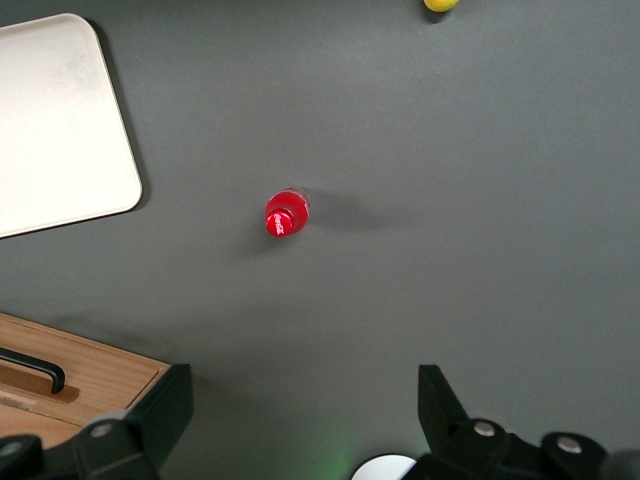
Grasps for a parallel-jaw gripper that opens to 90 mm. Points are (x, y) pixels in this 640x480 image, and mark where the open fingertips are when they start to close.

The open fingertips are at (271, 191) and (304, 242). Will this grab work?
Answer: Yes

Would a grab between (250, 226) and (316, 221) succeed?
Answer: Yes

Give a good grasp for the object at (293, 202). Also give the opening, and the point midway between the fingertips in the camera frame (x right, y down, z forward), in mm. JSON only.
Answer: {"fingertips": [[284, 189], [285, 245]], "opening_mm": 62, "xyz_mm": [-43, -25, 419]}

